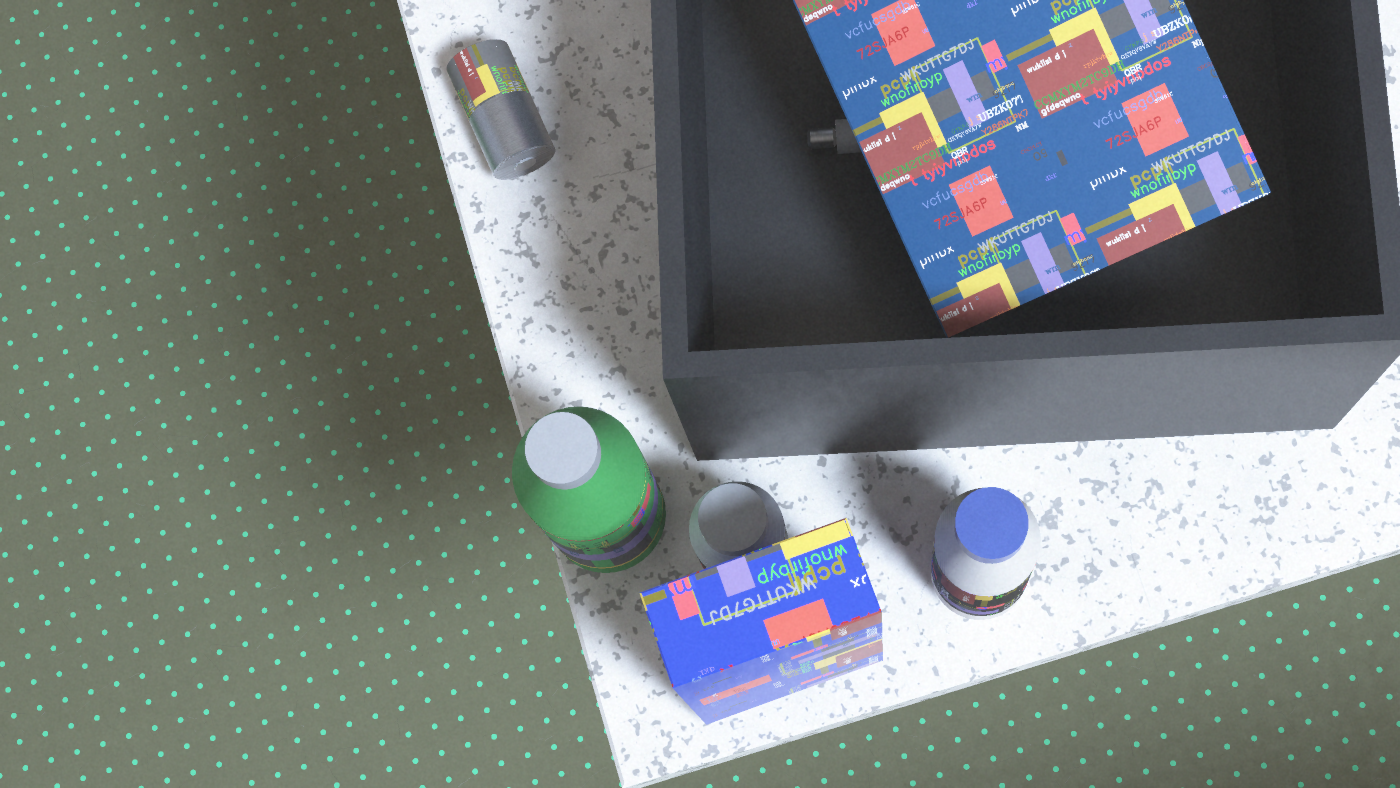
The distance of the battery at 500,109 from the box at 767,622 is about 33.1 cm.
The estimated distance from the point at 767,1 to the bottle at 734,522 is 29.3 cm.
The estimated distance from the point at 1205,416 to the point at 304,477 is 99.0 cm.
